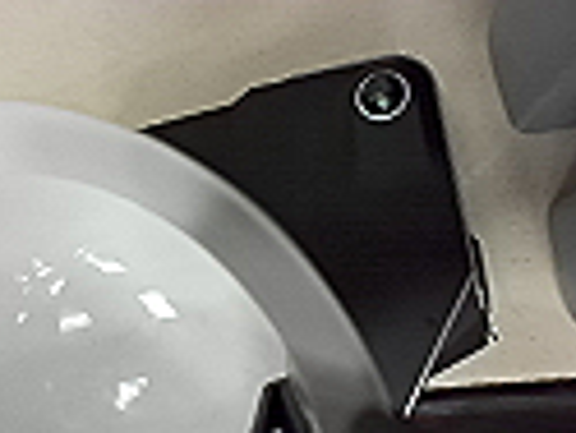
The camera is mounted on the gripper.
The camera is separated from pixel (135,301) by 6.8 inches.
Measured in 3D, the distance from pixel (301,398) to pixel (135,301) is 3.3 inches.
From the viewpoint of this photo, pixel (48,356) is 6.6 inches away.
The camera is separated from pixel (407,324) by 15.3 inches.
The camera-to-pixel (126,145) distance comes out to 5.2 inches.
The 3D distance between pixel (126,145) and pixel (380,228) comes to 12.6 inches.
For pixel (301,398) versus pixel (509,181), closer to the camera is pixel (301,398).
